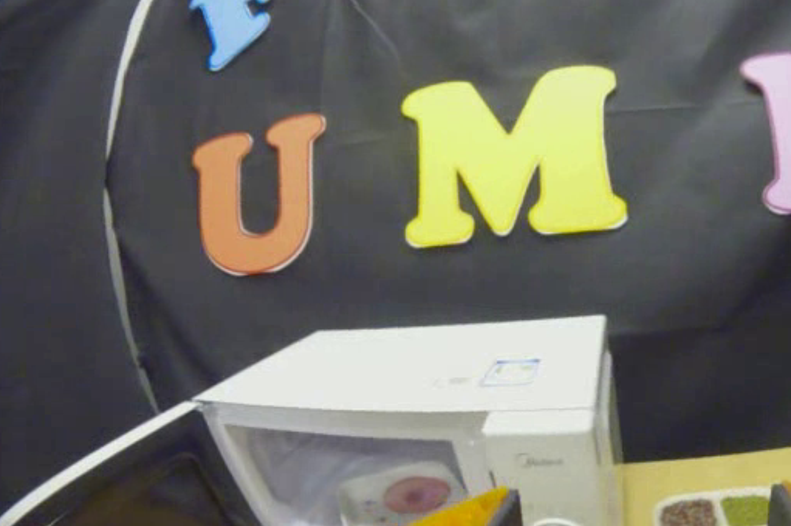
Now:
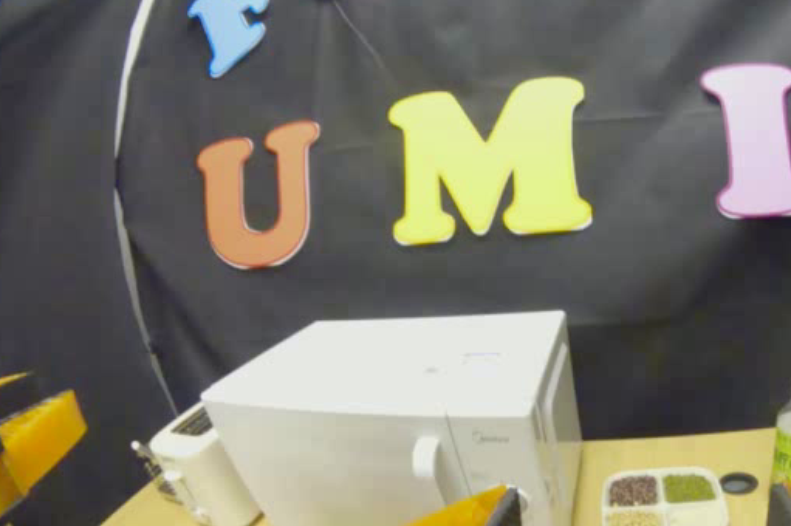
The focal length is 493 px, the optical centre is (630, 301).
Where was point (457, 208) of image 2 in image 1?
[477, 206]
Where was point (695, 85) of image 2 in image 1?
[734, 75]
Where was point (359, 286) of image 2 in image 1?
[367, 294]
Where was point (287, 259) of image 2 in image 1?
[286, 264]
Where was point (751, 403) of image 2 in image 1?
out of view
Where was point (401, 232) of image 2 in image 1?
[414, 234]
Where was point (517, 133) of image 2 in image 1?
[544, 125]
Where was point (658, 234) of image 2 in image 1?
[700, 232]
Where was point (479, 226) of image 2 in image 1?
[501, 226]
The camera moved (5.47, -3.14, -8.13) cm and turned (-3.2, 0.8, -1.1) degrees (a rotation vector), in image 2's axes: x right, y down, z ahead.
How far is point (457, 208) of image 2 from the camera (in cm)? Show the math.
In image 1: (477, 206)
Lens distortion: too large to triangulate
Depth by eye ≈ 78.3 cm
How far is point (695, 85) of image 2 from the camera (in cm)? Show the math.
In image 1: (734, 75)
Lens distortion: too large to triangulate
Depth by eye ≈ 77.6 cm
